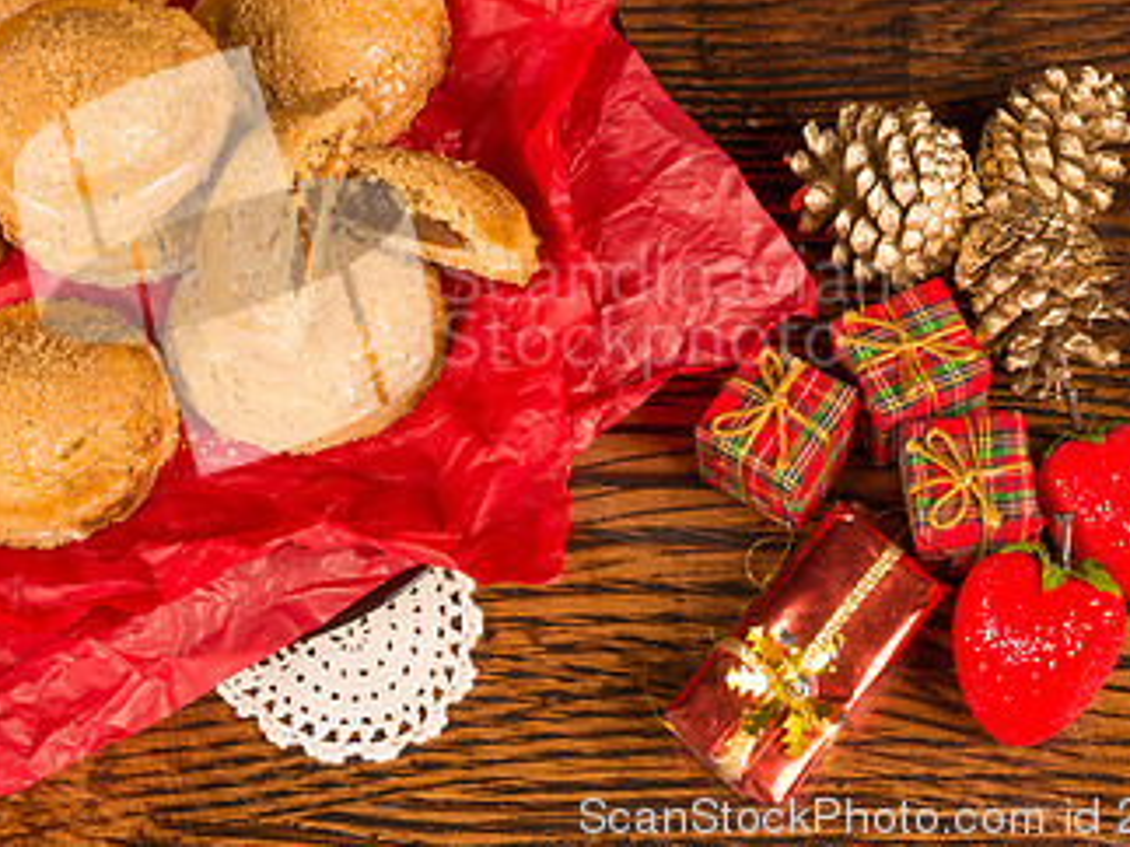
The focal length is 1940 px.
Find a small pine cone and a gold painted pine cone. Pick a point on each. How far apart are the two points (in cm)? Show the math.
Small pine cone: pixel (1037, 292), depth ≈ 48.7 cm
Gold painted pine cone: pixel (886, 190), depth ≈ 49.2 cm
Gap across the image ≈ 4.5 cm
Depth gap = 49.2 − 48.7 = 0.5 cm
Total distance = √(gap across the image² + depth gap²) = √(4.5² + 0.5²) = 4.5 cm
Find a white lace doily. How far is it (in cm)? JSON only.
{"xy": [369, 677], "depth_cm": 48.5}
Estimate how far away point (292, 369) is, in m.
0.454
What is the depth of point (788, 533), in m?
0.494
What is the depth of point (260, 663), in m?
0.484
